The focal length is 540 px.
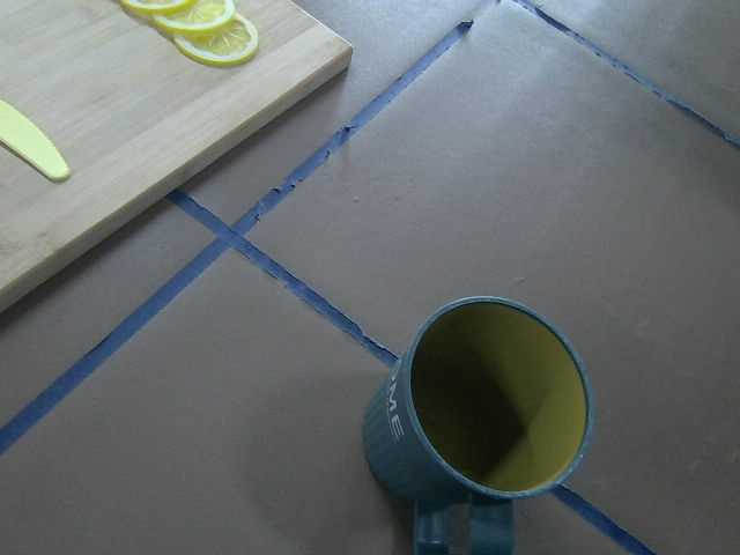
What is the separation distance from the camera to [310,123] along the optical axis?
1.283ft

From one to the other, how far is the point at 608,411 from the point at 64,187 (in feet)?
1.150

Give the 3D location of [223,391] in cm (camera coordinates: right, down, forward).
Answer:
(-7.8, 5.9, 28.8)

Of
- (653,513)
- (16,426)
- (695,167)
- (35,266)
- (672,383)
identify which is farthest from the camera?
(695,167)

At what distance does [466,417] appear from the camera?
304mm

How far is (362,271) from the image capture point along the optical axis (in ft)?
1.124

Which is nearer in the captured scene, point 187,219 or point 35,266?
point 35,266

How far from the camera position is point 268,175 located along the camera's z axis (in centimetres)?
36.1

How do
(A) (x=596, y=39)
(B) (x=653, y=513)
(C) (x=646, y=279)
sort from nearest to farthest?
(B) (x=653, y=513)
(C) (x=646, y=279)
(A) (x=596, y=39)

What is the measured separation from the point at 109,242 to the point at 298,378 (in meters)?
0.136

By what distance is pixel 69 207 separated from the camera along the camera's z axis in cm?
29.9

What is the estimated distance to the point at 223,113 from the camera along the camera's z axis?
0.356 m

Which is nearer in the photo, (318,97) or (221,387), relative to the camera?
(221,387)

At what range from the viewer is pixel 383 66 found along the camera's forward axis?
43.8cm

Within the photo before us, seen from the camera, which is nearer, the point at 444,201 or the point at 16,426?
the point at 16,426

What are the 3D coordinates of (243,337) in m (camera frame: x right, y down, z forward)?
(-0.072, 0.032, 0.304)

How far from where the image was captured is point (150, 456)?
0.868ft

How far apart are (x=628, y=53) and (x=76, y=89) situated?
0.491 meters

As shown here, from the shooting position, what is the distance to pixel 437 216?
1.239ft

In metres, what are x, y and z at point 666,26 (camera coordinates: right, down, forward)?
(0.318, -0.273, 0.574)

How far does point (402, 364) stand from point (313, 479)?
9.6 centimetres

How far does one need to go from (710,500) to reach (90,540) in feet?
1.121

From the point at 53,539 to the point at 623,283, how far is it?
0.374m
